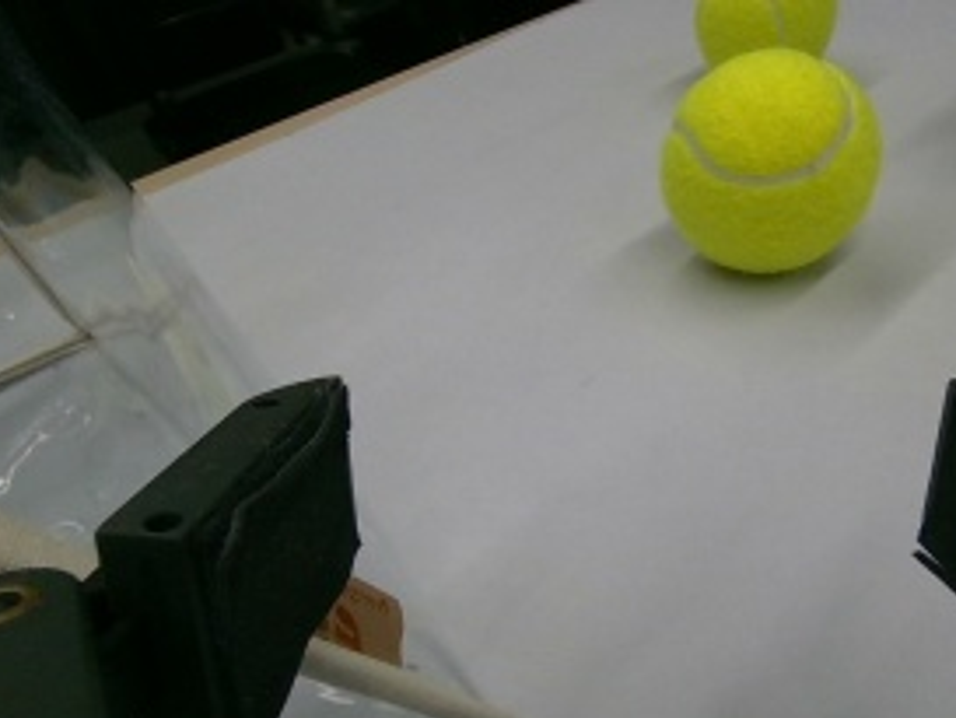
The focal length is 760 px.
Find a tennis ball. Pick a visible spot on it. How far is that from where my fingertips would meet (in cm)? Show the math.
Where the fingertips would meet: pixel (656, 434), depth ≈ 11.2 cm
Tennis ball: pixel (772, 152), depth ≈ 21.1 cm
Forward = object depth − fingertip depth = 21.1 − 11.2 = 9.9 cm
Right of the fingertips ≈ 4.1 cm
Down from the fingertips ≈ -7.7 cm
Total distance = √(forward² + right² + down²) = √(9.9² + 4.1² + (-7.7)²) = 13.2 cm
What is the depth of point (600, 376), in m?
0.225
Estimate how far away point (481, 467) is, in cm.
20.1
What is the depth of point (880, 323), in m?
0.228
